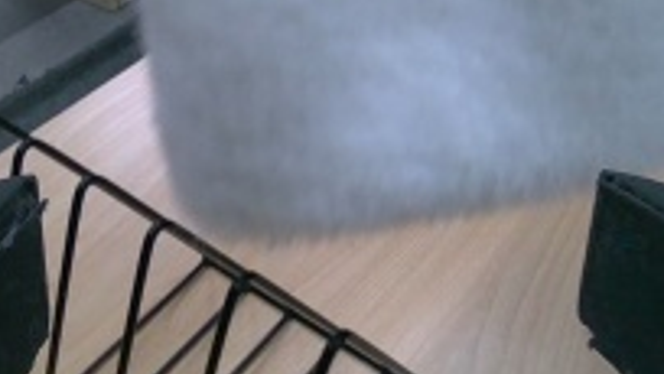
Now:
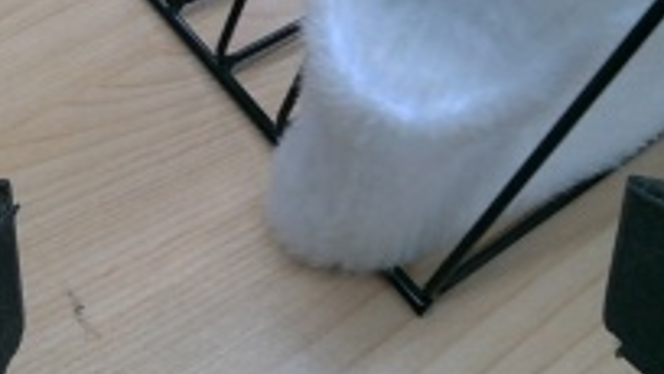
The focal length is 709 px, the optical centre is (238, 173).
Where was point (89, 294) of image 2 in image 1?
out of view
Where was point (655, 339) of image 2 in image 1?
on the gripper
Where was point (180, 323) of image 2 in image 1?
out of view
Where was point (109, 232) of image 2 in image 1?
out of view
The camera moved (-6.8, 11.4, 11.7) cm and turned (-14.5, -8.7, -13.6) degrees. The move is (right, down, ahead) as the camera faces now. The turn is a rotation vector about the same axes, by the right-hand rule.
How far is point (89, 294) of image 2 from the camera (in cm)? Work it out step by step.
In image 1: out of view, so can't triangulate
Depth ≈ 18.6 cm
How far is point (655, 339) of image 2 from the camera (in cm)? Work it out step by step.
In image 1: it moves with the camera, so can't triangulate
Depth ≈ 9.0 cm
